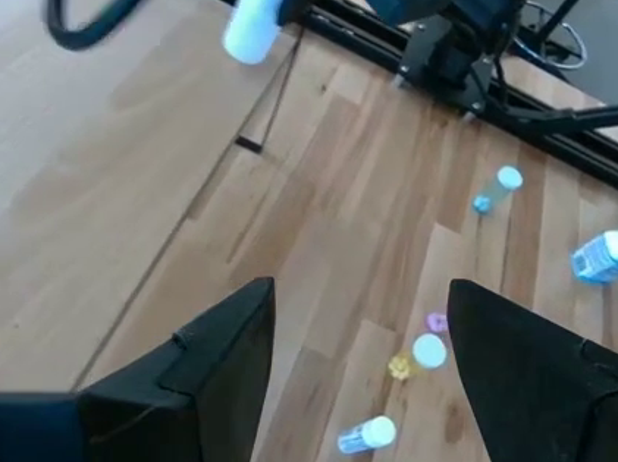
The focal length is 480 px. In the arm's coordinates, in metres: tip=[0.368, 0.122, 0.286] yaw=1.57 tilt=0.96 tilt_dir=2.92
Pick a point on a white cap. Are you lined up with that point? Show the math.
White cap: at (430, 352)
Going straight down, the gripper lands at: (256, 422)
Gap right in the image ~ 0.149 m
Gap up in the image ~ 0.076 m
Image right, in the arm's axes = (cos(yaw), sin(yaw)) = (cos(1.57), sin(1.57)) = (0.001, 1.000)
Image up, in the arm's axes = (-sin(yaw), cos(yaw)) = (-1.000, 0.001)
Move = gap right * image right + gap up * image up = 0.149 * (0.001, 1.000) + 0.076 * (-1.000, 0.001) = (-0.076, 0.149) m
Goal = tip + move = (0.368, 0.122) + (-0.076, 0.149) = (0.292, 0.271) m
Length of the move = sqrt((-0.076)**2 + 0.149**2) = 0.167 m
Lined up (within 0.02 m)? 0.167 >= 0.02, so no
